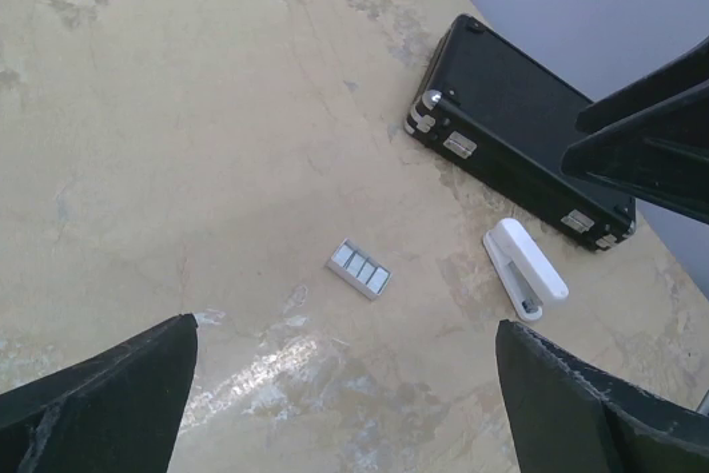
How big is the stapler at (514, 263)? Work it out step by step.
True size ≈ 9.7 cm
Edge pixels: (490, 230), (545, 304)
Size in the image = √((545 - 490)² + (304 - 230)²) = 92 px
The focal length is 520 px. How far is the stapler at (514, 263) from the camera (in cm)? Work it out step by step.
Depth = focal length × true size / size in the image = 520 × 9.7 / 92 = 54.8 cm
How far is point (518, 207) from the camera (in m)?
0.625
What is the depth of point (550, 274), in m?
0.515
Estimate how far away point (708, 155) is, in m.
0.209
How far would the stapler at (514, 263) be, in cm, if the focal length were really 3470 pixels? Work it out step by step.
Depth = focal length × true size / size in the image = 3470 × 9.7 / 92 = 365.9 cm
